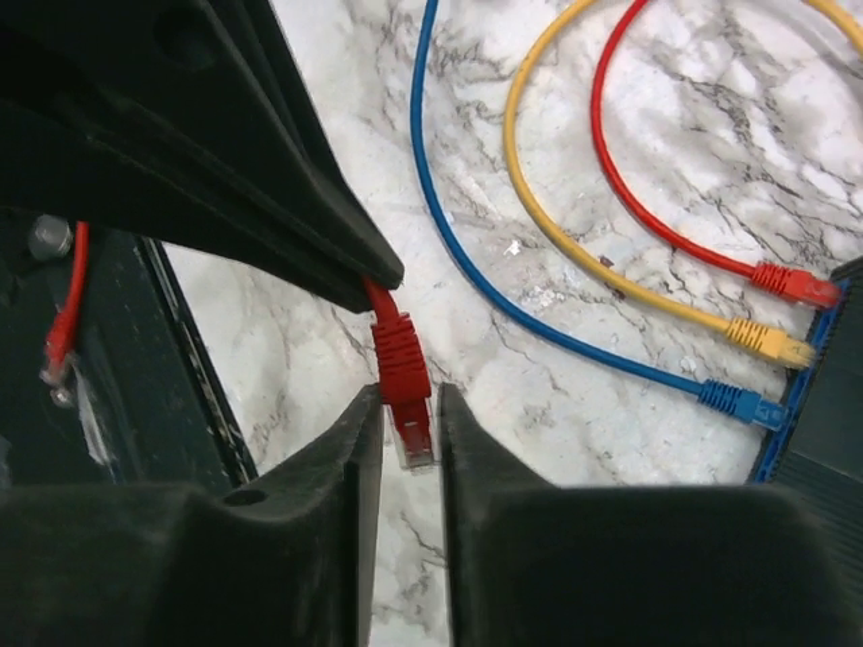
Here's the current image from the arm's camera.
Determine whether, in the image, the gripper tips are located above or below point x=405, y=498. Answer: Above
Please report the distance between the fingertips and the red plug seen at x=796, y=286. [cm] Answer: Around 18.5 centimeters
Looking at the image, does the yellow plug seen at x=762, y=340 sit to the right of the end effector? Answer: Yes
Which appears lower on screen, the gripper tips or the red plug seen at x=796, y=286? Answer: The gripper tips
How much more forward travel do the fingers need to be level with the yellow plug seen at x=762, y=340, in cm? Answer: Around 6.0 centimeters
